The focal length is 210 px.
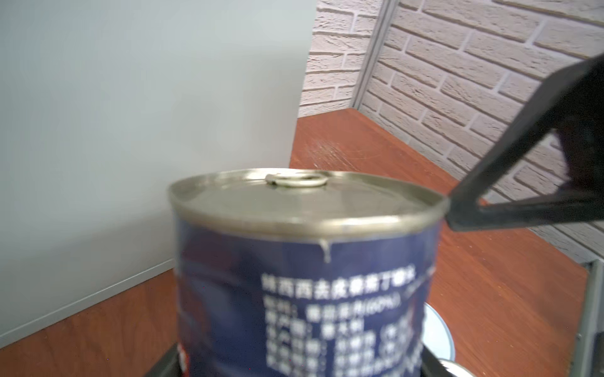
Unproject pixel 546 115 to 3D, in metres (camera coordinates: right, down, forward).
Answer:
(0.104, -0.032, 0.089)

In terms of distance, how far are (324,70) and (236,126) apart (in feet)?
1.796

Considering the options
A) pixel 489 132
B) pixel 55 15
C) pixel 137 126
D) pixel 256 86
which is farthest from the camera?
pixel 489 132

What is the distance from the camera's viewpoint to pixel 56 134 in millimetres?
142

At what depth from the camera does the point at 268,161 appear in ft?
0.924

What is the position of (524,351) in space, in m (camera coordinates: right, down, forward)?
(0.341, 0.215, 0.316)

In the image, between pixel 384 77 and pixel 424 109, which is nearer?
pixel 424 109

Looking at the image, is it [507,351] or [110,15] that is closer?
[110,15]

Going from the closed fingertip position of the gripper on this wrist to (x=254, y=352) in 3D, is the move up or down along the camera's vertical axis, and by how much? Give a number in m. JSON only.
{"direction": "up", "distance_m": 0.023}

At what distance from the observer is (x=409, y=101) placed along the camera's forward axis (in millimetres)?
674

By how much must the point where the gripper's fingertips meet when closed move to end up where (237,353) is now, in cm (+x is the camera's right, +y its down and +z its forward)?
(-1.1, -2.2, -5.2)

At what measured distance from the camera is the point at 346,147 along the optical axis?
59.7cm

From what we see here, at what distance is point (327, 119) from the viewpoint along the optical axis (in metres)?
0.689

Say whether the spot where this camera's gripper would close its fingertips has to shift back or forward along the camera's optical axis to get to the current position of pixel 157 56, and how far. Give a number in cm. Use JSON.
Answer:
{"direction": "forward", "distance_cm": 5.2}

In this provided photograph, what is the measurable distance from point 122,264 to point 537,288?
67.5 centimetres

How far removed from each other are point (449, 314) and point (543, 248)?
0.346 m

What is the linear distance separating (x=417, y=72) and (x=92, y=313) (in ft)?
2.808

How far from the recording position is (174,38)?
0.480ft

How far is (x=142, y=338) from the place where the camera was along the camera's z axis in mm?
246

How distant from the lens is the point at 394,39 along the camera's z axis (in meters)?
0.650

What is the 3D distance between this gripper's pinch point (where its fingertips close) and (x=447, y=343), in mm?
251

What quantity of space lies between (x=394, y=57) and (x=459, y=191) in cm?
73.5

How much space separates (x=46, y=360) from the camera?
8.68 inches

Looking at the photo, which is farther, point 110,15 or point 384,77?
point 384,77

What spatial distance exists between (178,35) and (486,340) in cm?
50.3

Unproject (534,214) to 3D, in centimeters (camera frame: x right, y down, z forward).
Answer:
(11.2, 0.8, 10.0)

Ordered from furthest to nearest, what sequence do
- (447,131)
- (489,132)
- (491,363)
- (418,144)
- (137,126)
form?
(418,144) > (447,131) > (489,132) > (491,363) > (137,126)
